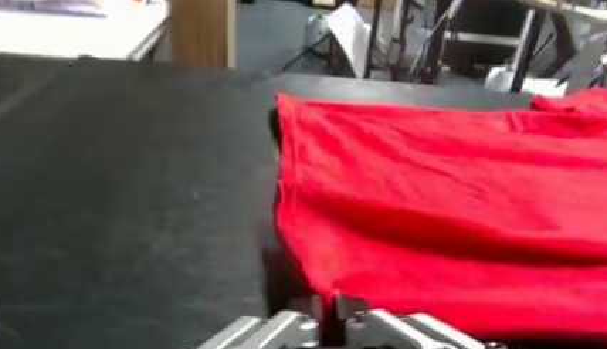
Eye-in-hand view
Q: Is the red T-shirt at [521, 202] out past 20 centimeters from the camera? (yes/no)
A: yes
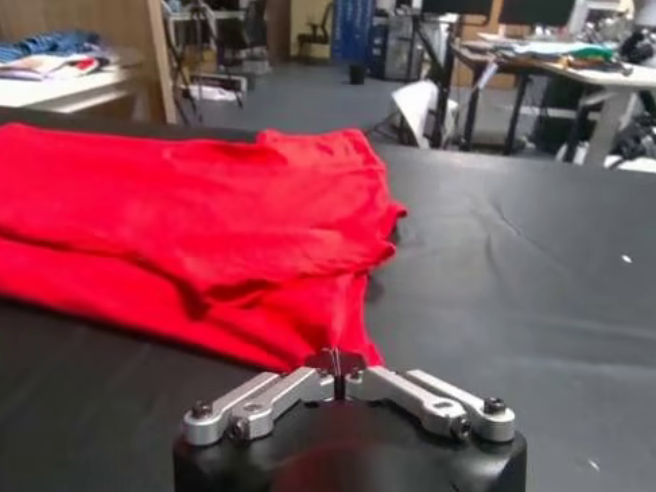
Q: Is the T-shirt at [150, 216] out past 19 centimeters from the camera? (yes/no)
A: yes
